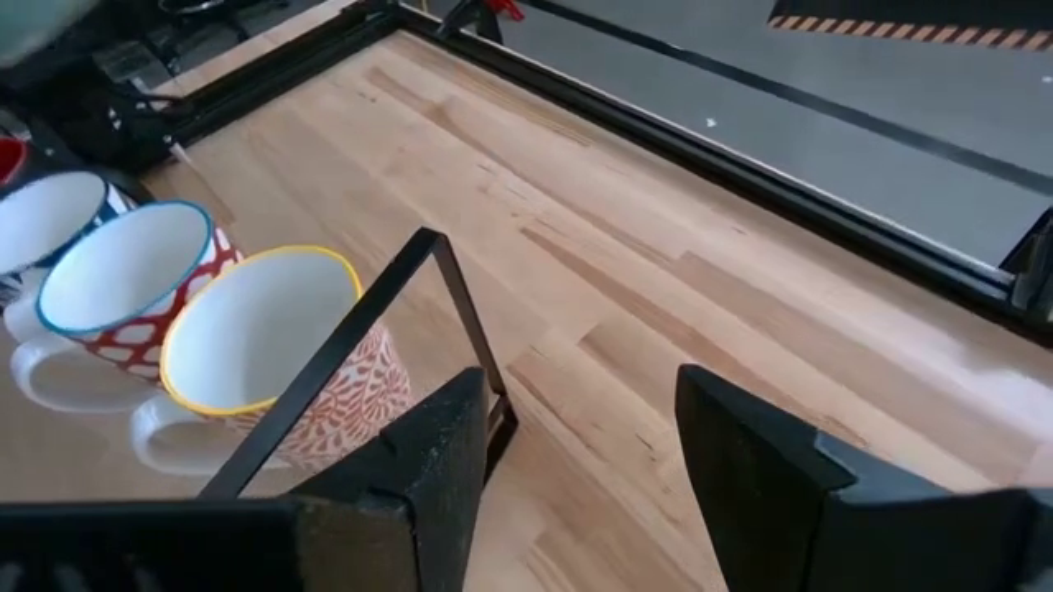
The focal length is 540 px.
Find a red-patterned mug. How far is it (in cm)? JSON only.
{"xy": [119, 286], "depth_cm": 25.9}
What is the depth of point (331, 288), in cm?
23.1
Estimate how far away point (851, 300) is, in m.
0.357
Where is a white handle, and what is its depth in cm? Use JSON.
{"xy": [50, 346], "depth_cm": 24.8}
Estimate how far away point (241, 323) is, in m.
0.229
